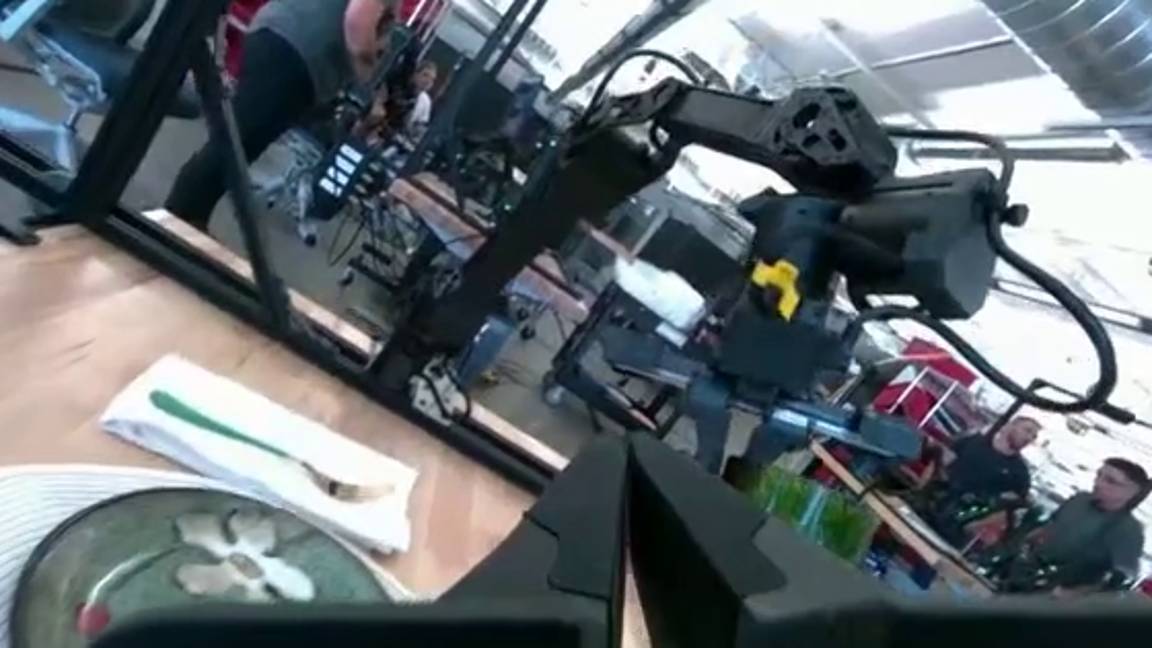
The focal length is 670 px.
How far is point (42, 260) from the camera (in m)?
0.586
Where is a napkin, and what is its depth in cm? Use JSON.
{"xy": [369, 523], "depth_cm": 54.0}
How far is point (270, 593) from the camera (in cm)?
40.9
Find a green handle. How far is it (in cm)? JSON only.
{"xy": [173, 406], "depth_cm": 51.8}
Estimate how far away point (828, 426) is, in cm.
37.3
